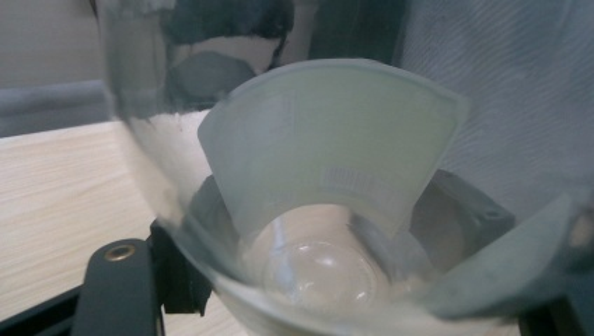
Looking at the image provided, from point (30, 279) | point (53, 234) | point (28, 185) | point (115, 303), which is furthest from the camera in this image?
point (28, 185)

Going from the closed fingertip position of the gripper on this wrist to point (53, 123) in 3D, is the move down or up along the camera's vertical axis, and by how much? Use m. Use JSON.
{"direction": "up", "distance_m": 0.209}

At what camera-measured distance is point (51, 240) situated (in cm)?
22.2

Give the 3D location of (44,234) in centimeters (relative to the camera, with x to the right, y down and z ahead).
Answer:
(-18.9, 4.9, 22.5)

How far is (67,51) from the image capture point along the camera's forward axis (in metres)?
1.152

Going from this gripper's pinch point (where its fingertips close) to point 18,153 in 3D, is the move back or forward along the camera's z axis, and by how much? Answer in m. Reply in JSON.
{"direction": "forward", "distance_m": 0.173}

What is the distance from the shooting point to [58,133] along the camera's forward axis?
1.041 feet

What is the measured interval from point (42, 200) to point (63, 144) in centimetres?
8.1

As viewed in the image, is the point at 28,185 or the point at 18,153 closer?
the point at 28,185

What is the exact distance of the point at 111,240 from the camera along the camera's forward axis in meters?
0.231

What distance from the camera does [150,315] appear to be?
1.91 inches

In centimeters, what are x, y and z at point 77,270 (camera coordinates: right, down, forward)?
(-15.1, 7.1, 20.7)

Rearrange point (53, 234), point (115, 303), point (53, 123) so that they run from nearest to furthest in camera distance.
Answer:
point (115, 303) < point (53, 234) < point (53, 123)

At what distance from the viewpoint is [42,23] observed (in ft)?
3.497

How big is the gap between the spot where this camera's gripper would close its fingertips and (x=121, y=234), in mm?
196

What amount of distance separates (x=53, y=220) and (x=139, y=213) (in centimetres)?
6.0

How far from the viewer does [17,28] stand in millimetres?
1041

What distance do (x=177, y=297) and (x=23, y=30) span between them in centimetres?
144.0

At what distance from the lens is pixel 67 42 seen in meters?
1.136

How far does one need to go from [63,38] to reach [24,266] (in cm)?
127.0

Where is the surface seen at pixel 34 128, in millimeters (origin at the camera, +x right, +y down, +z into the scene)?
(-1151, -176, 1320)

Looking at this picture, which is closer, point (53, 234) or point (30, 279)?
point (30, 279)

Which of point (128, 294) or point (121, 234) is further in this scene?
point (121, 234)

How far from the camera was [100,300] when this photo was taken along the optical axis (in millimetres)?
51

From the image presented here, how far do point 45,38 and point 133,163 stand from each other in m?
1.180

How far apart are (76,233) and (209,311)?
0.402 feet

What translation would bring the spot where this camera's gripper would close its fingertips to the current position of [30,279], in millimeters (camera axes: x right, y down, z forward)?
(-184, 65, 84)
